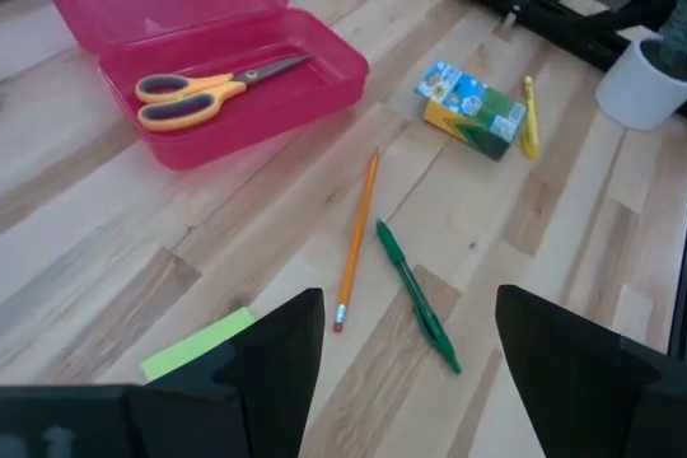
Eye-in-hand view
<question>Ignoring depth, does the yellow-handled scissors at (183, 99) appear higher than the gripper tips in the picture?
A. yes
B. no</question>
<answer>A</answer>
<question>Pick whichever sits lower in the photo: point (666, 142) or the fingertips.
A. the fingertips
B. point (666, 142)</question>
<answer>A</answer>
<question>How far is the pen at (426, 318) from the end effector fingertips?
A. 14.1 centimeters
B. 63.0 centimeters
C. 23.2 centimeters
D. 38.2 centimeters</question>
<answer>C</answer>
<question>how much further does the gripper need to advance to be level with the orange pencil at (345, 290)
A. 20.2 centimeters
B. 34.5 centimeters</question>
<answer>A</answer>
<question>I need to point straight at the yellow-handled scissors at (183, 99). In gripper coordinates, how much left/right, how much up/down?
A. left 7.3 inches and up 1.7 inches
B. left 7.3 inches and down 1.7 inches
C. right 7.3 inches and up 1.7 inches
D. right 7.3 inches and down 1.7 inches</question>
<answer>A</answer>
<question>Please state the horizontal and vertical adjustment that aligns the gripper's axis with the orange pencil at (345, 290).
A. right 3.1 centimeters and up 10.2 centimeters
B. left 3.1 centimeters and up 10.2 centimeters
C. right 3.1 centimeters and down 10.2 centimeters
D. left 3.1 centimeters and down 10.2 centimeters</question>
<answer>D</answer>
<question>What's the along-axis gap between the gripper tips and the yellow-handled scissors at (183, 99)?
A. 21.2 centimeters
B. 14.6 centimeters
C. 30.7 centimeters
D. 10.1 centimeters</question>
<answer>C</answer>
